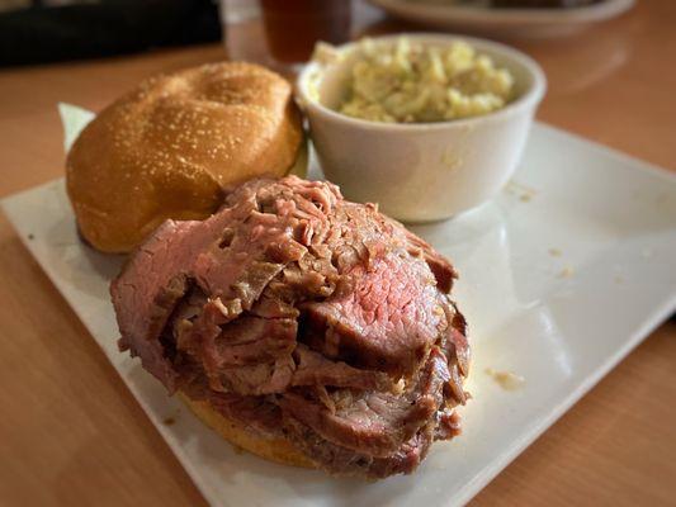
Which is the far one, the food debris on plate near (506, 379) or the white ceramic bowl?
The white ceramic bowl.

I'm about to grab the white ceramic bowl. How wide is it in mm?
95mm.

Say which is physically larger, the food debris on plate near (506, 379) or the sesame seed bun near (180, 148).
The sesame seed bun.

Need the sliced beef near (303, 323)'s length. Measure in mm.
122mm.

